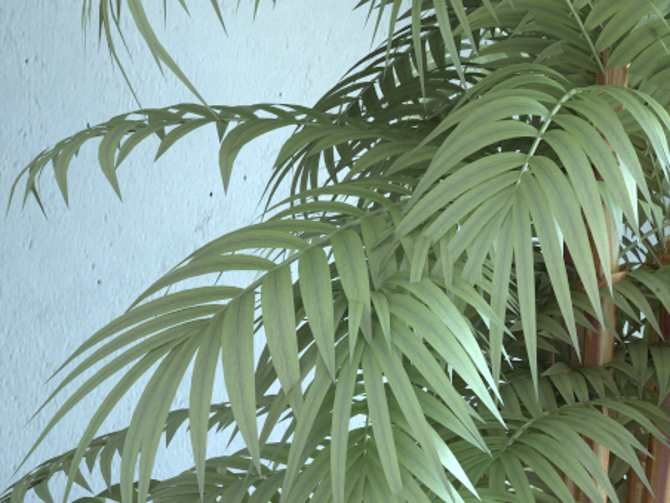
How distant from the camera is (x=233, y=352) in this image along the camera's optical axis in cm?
72

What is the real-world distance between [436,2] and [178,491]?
0.38 metres

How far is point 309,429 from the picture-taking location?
0.71 m

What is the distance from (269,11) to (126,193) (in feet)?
1.21

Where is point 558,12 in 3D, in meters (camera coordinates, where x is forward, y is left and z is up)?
(0.96, -0.16, 0.18)

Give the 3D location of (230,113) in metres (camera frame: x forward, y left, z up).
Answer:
(1.04, 0.08, 0.11)

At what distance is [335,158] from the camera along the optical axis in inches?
85.0

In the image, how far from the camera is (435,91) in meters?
1.16

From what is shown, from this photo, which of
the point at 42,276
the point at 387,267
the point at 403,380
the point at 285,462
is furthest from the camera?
the point at 42,276

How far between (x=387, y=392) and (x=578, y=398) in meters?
0.24

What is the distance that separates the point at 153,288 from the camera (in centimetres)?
79

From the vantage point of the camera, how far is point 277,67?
210 centimetres

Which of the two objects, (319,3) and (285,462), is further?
(319,3)

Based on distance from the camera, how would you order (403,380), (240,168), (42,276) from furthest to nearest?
(240,168) > (42,276) > (403,380)

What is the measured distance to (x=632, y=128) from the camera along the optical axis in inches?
39.3

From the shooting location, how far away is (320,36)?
2.13m

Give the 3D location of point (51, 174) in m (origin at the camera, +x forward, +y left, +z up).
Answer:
(1.93, 0.40, 0.11)

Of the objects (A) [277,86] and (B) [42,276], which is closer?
(B) [42,276]

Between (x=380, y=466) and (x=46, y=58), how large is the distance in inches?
52.4

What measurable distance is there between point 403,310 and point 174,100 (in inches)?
52.2

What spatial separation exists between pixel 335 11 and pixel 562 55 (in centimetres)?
118

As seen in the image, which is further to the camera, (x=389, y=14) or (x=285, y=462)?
(x=389, y=14)

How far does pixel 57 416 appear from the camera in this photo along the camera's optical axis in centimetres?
74
